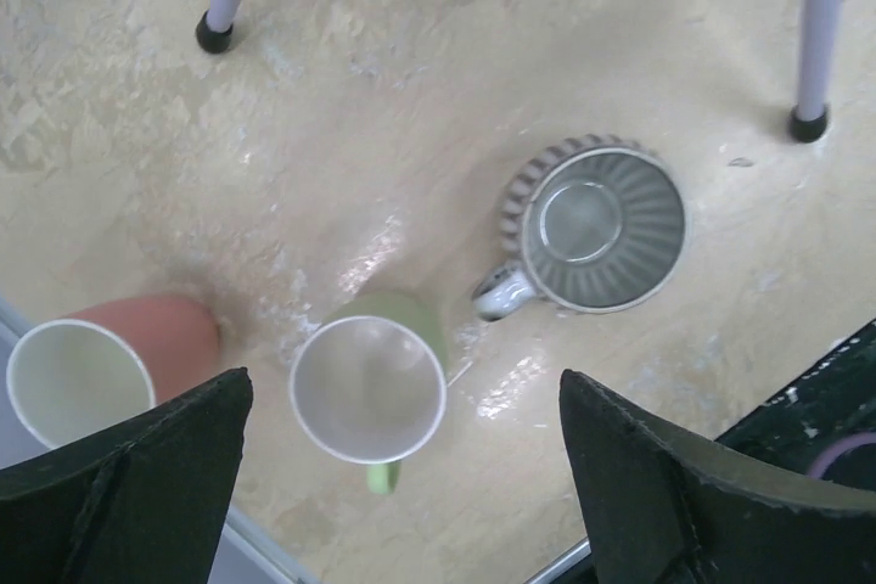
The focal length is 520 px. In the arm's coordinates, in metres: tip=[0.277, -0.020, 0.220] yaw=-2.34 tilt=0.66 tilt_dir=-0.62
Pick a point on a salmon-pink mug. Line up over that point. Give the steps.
Salmon-pink mug: pixel (111, 359)
Where the gripper would land: (451, 273)
Offset right in the image ≈ -0.202 m
Offset up in the image ≈ -0.048 m
Image right, in the arm's axes = (cos(yaw), sin(yaw)) = (cos(-2.34), sin(-2.34)) = (-0.696, -0.718)
Image up, in the arm's axes = (-sin(yaw), cos(yaw)) = (0.718, -0.696)
Move = offset right × image right + offset up × image up = -0.202 × (-0.696, -0.718) + (-0.048) × (0.718, -0.696) = (0.106, 0.178) m
Goal = tip + move = (0.277, -0.020) + (0.106, 0.178) = (0.383, 0.158) m
Length of the move = √(0.106² + 0.178²) = 0.207 m
Lined up to begin with (within 0.02 m)? 0.207 ≥ 0.02, so no
